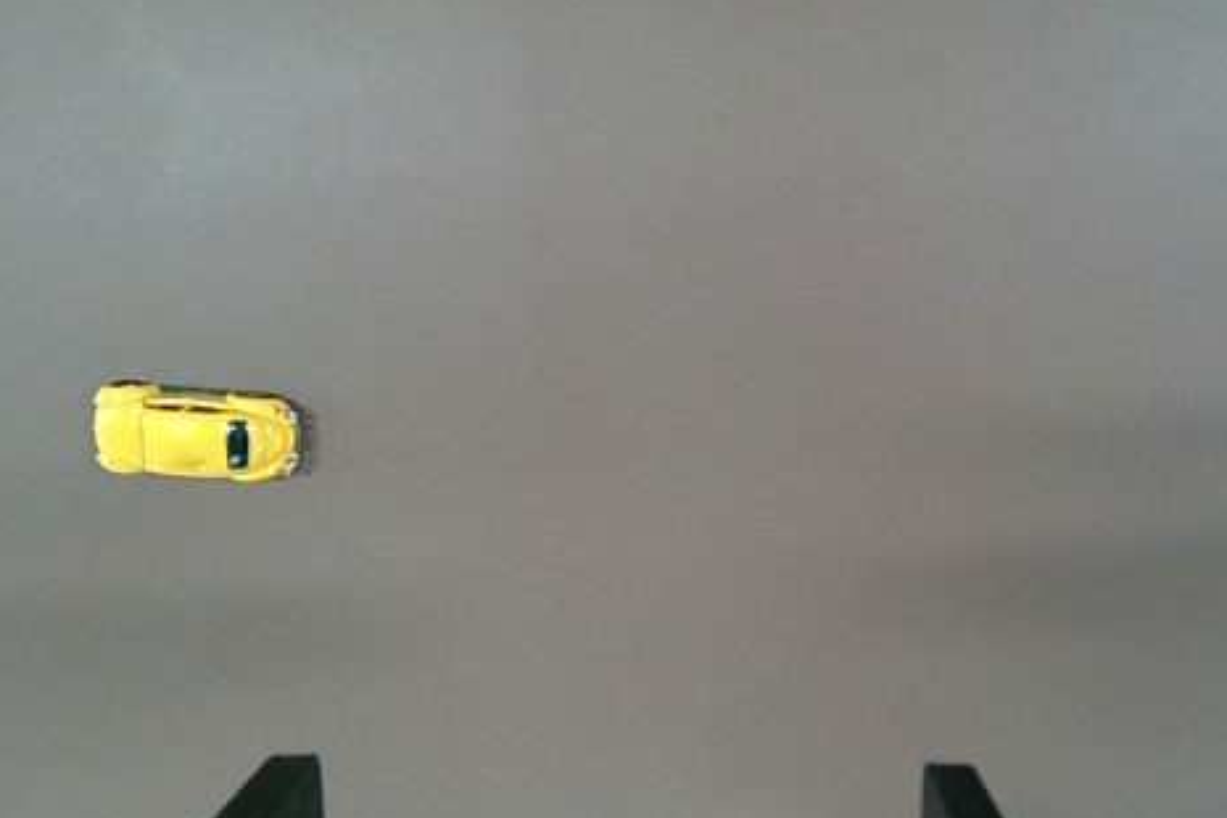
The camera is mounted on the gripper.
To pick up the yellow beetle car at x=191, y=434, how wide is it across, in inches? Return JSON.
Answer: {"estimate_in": 1.8}
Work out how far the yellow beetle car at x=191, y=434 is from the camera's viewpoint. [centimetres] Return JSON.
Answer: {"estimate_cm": 52.2}
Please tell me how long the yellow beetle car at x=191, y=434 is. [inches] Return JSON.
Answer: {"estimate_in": 4.1}
